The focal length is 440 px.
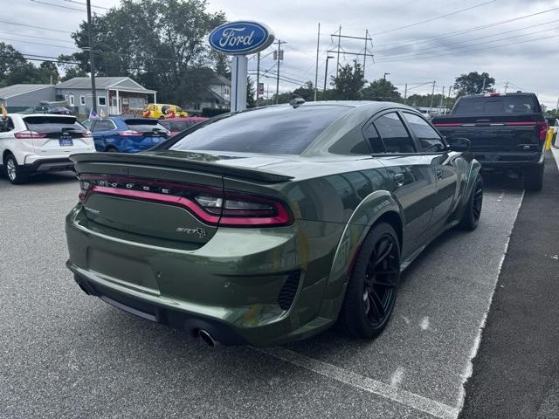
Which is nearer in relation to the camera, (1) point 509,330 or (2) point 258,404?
(2) point 258,404

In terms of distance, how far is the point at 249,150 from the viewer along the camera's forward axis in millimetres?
2848

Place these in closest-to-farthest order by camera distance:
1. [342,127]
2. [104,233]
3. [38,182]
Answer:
1. [104,233]
2. [342,127]
3. [38,182]

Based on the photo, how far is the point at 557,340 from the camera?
114 inches

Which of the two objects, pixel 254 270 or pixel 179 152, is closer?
pixel 254 270

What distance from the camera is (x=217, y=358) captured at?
8.63ft

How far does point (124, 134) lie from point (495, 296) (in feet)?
34.8

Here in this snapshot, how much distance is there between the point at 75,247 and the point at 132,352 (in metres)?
0.72

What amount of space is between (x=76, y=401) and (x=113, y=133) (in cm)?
1084

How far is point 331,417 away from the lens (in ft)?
6.94

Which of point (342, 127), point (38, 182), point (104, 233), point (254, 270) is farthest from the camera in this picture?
point (38, 182)

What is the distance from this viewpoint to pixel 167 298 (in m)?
2.18

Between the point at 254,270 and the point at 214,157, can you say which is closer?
the point at 254,270

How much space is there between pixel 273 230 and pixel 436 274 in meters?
2.54

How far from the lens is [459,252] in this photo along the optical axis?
15.5 feet

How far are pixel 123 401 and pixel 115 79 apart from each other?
2199 inches

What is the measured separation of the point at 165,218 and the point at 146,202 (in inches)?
6.1

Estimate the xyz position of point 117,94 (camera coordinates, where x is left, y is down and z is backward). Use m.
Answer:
(18.86, -13.37, -51.28)

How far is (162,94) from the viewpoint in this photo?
197ft

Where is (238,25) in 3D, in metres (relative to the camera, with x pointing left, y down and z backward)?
(1.01, -4.58, -10.98)

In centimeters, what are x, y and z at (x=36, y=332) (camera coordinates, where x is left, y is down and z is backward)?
(160, 81, -289)

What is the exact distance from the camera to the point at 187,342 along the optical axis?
2807mm

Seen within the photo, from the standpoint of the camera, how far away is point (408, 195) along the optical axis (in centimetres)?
326
